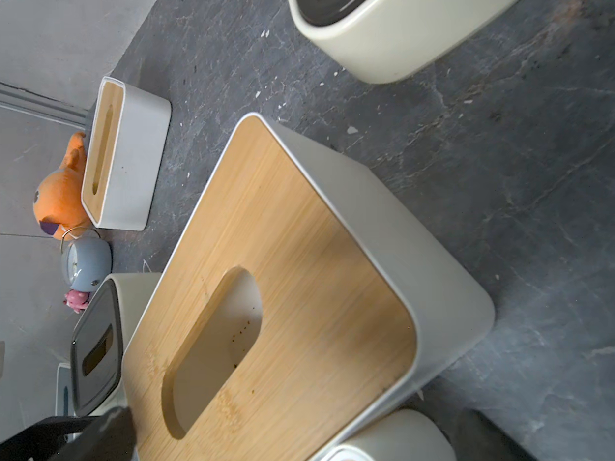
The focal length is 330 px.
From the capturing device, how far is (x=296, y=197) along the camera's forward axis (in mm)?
133

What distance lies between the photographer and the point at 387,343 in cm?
10.3

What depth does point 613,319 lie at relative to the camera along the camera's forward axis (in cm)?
13.7

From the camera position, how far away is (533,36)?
165mm

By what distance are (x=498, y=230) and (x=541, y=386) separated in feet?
0.224

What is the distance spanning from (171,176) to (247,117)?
1.003 ft

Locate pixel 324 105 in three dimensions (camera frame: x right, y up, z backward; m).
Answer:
(0.012, 0.088, -0.252)

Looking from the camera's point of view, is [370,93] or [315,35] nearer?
[315,35]

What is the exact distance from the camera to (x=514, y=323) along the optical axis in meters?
0.160

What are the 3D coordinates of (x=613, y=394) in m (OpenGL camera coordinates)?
(0.123, -0.062, -0.135)

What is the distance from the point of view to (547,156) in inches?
6.16

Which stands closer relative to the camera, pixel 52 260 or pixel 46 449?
pixel 46 449

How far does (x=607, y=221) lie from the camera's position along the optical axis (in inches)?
5.54

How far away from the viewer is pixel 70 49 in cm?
62.3

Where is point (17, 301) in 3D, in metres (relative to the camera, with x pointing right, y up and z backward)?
(-0.598, -0.136, -0.663)

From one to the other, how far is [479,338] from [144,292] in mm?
341

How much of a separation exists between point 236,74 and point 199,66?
0.085 m

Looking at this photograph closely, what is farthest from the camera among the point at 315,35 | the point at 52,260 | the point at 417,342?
the point at 52,260

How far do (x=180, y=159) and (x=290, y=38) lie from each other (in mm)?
205

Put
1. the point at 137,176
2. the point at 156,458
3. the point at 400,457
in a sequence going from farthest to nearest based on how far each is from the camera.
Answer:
the point at 137,176 → the point at 156,458 → the point at 400,457

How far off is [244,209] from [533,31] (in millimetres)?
162

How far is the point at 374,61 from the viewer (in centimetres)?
17.8

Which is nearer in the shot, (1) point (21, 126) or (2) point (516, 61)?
(2) point (516, 61)
